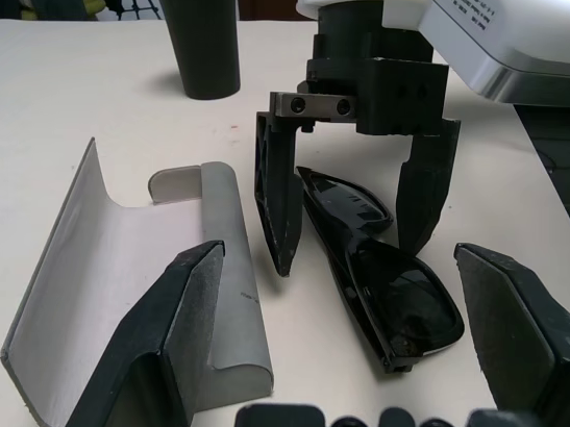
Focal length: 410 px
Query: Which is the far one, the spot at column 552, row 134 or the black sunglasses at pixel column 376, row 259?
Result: the spot at column 552, row 134
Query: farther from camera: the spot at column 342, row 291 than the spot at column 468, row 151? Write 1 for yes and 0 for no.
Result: 0
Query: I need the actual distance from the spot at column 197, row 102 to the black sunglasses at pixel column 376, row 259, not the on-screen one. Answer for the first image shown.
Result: about 29.4cm
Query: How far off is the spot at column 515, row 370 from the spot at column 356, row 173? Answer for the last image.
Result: about 21.8cm
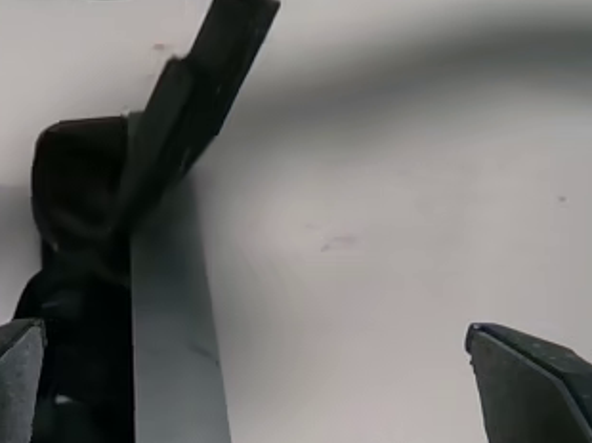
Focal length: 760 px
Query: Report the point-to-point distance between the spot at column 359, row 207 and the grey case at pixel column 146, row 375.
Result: about 11.5cm
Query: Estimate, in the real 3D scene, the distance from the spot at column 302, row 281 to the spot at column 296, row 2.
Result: about 22.0cm
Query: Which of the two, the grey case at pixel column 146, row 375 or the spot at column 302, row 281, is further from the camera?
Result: the spot at column 302, row 281
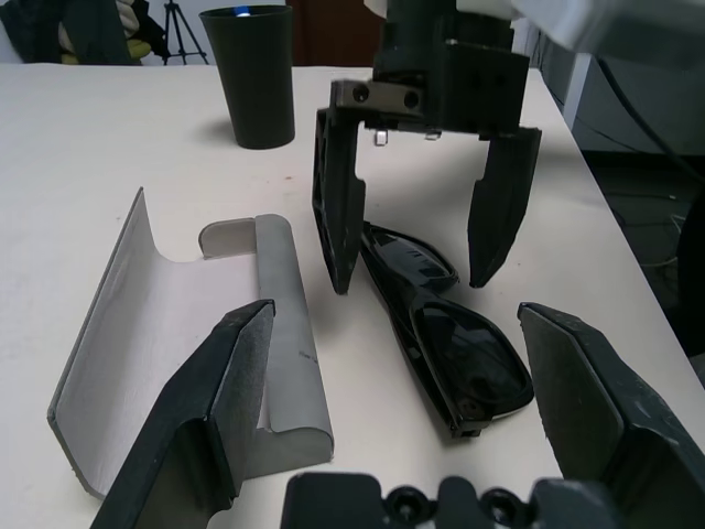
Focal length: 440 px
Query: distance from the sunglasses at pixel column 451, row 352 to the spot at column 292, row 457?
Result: about 7.6cm
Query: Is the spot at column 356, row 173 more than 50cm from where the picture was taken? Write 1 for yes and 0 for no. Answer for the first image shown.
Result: 0
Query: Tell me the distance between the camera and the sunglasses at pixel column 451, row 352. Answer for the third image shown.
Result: about 18.1cm
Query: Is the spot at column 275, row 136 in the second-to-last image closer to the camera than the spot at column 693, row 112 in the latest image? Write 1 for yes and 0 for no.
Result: 1
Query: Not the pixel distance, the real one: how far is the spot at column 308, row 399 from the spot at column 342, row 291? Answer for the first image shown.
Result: about 5.8cm
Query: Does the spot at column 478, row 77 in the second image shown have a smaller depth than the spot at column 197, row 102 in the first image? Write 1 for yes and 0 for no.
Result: 1
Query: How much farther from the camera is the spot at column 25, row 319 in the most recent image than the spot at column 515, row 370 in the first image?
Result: 15.3cm
